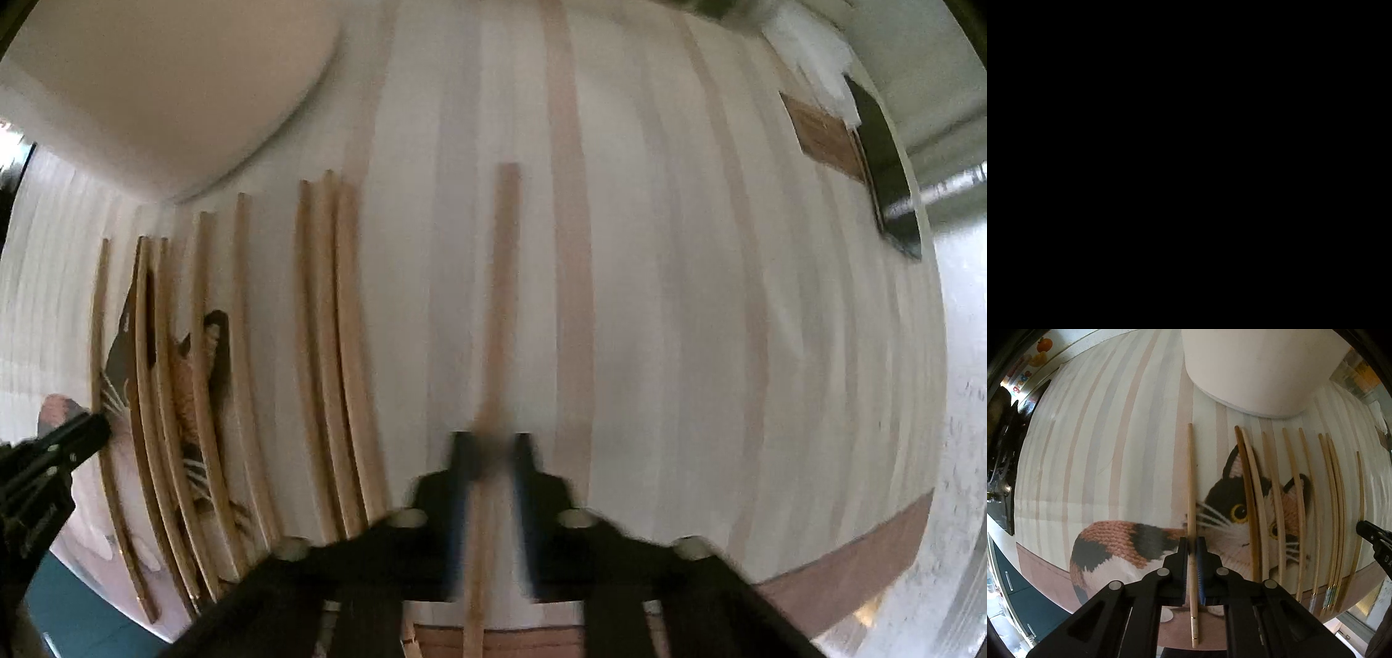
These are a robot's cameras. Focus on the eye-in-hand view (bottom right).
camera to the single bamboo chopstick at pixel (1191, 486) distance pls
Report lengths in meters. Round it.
0.13 m
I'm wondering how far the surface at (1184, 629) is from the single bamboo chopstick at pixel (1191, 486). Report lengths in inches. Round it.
6 in
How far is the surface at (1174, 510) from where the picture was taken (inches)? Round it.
5 in
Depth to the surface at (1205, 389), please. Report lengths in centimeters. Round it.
12 cm
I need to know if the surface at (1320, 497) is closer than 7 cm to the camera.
no
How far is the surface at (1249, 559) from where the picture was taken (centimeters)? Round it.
12 cm
